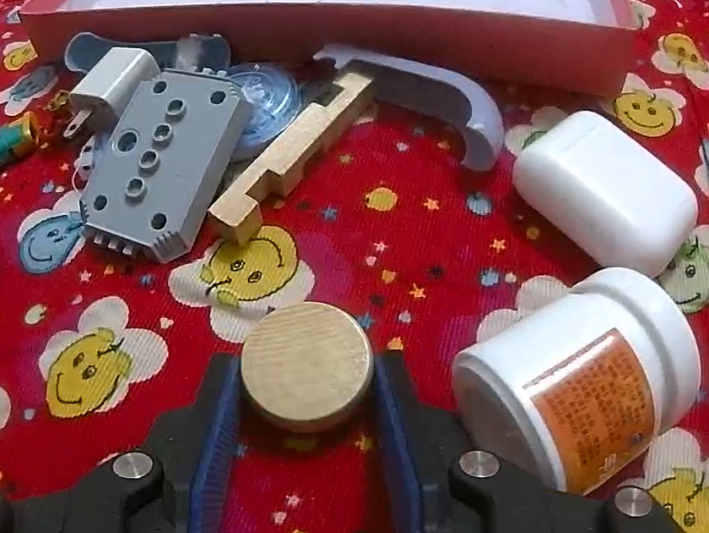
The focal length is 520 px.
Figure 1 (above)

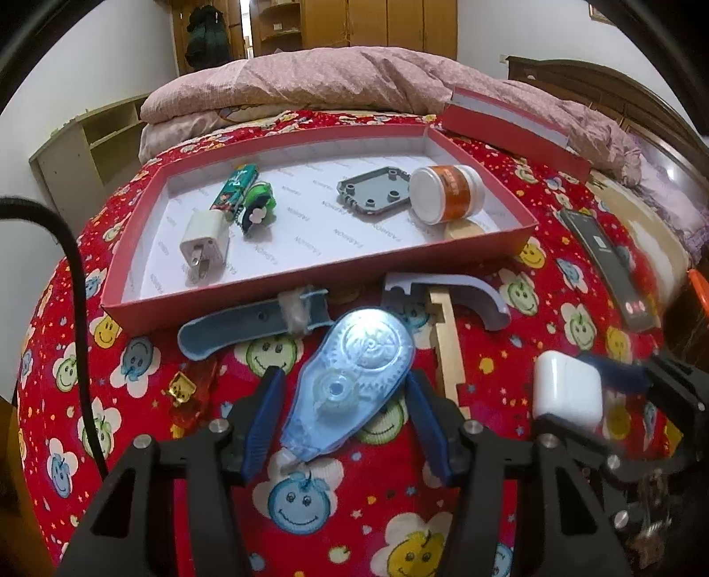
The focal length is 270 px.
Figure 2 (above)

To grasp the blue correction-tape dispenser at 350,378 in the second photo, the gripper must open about 1.4in.
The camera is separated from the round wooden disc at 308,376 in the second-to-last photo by 4.5in.
